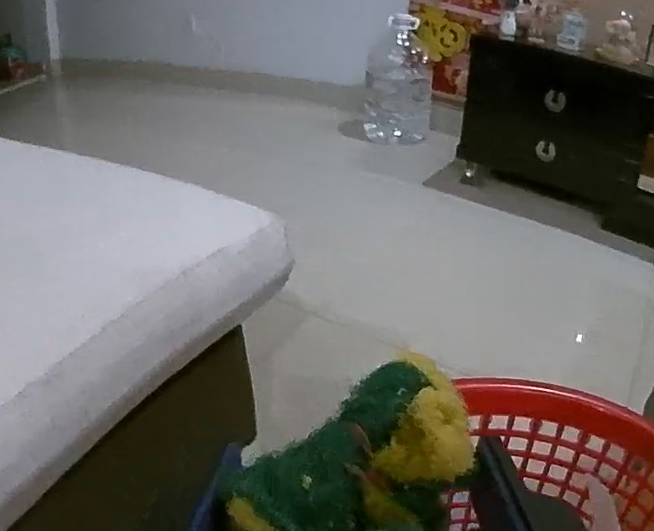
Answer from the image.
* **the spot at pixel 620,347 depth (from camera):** 38.5 in
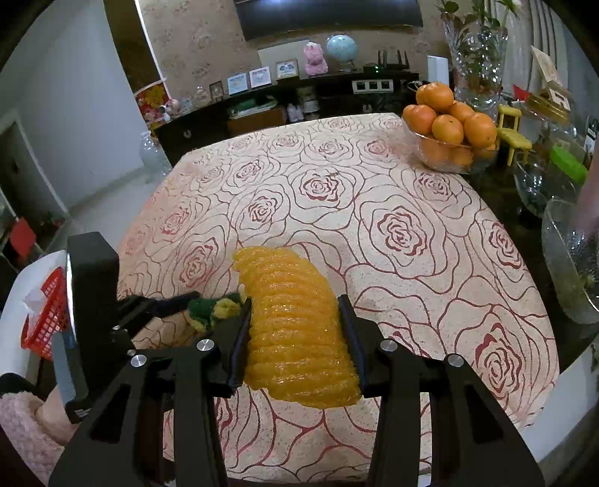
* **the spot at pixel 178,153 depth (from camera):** 52.9 in
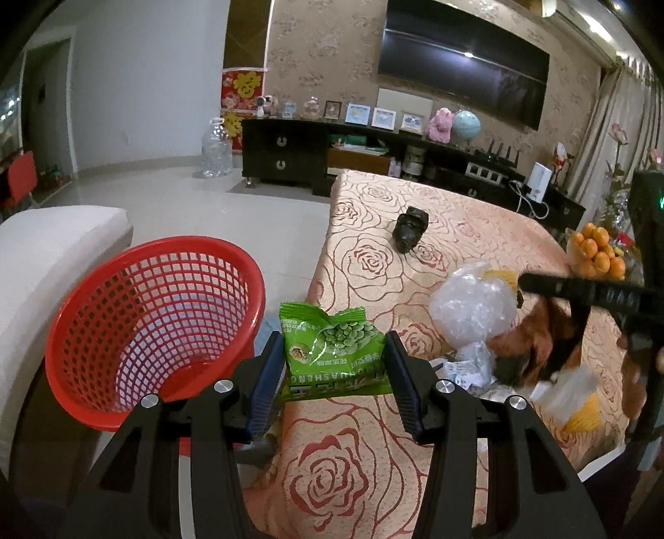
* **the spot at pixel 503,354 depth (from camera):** 6.8 in
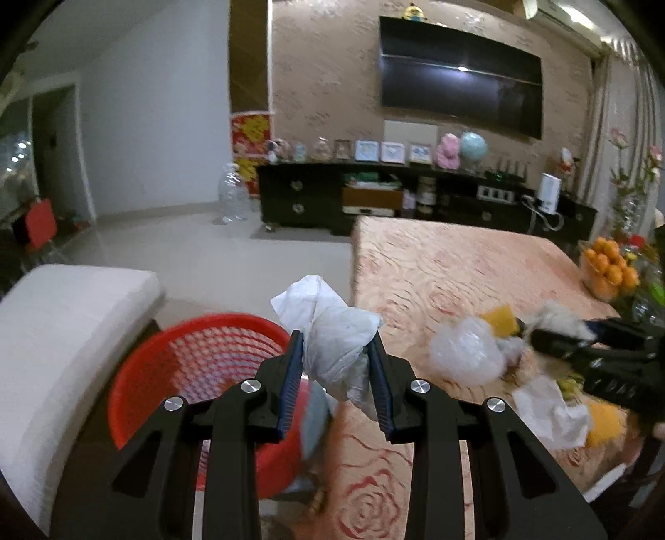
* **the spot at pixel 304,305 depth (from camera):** 5.1 in
